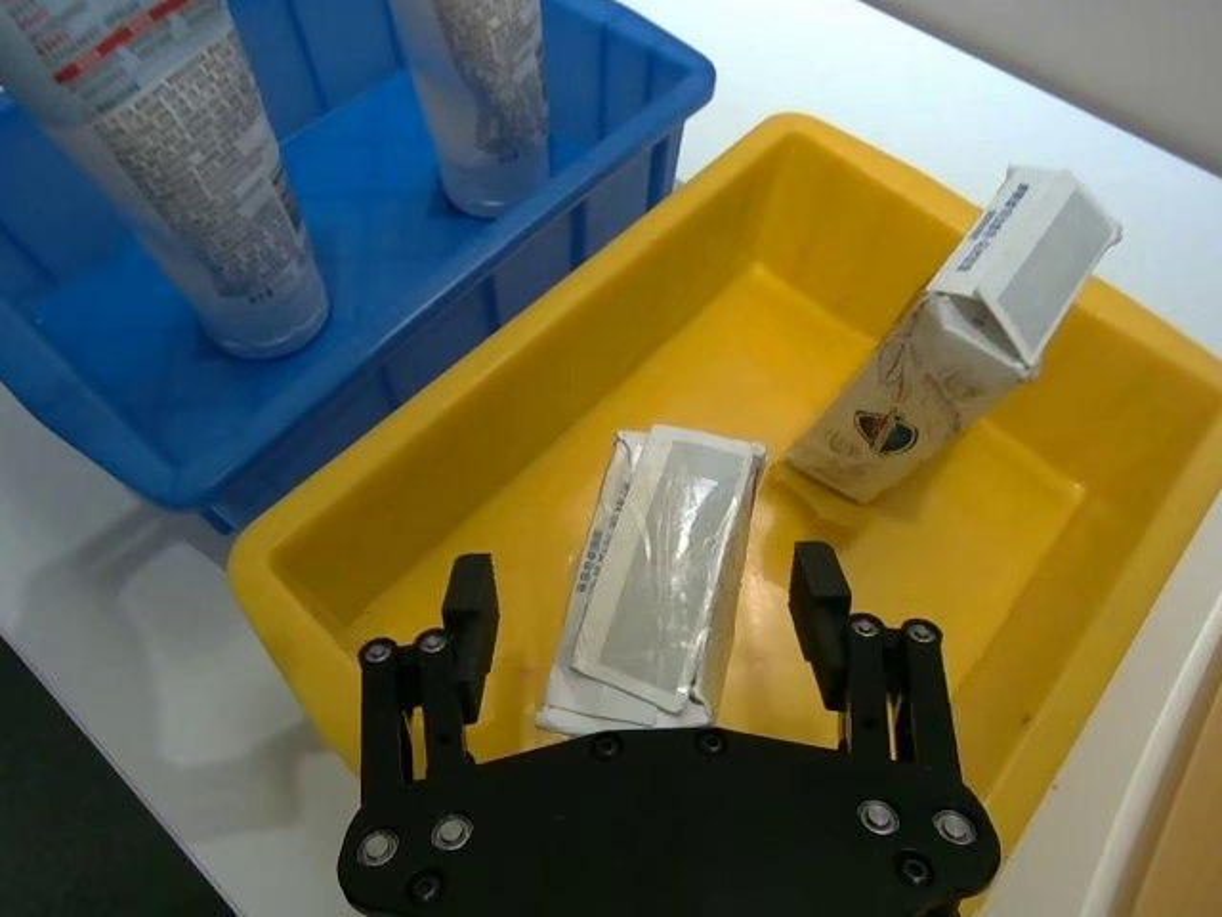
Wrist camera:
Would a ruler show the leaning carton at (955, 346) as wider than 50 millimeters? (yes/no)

No

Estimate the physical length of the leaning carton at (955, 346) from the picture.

113 millimeters

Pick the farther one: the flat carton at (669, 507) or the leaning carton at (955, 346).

The leaning carton

